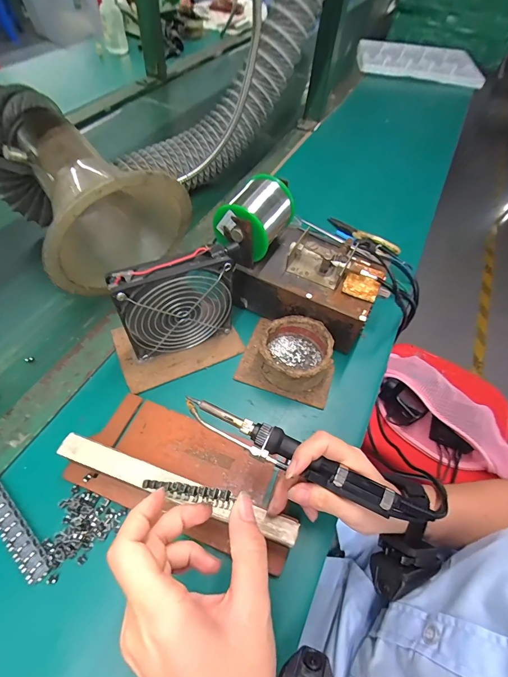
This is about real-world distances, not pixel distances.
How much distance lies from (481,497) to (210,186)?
0.637 m

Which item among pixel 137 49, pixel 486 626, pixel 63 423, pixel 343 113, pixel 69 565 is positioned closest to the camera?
pixel 486 626

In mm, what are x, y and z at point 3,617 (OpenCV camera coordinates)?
(-196, 218, 241)

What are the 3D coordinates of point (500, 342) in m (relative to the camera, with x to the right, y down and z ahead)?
(1.172, 0.021, 1.554)

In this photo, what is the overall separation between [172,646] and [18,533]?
217mm

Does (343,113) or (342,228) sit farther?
(343,113)

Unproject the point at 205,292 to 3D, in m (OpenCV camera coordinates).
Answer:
(-0.050, -0.048, 0.338)

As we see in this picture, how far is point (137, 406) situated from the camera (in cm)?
34.8

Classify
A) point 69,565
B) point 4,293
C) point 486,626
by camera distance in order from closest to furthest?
point 486,626, point 69,565, point 4,293

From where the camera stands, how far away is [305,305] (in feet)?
1.247

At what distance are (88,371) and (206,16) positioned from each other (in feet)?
4.766

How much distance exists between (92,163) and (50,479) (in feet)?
1.115

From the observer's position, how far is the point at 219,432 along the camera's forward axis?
268mm

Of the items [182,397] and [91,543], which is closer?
[91,543]

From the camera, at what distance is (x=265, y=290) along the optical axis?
0.395 metres

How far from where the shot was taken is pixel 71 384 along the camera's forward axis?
1.190 feet

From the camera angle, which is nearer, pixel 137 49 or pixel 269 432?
pixel 269 432

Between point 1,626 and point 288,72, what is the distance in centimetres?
76.9

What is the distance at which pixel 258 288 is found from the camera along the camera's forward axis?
39.9cm

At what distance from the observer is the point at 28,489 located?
0.960ft

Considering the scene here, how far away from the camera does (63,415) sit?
34.0cm

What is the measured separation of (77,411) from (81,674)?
21.5 cm

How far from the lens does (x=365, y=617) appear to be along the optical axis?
1.010ft
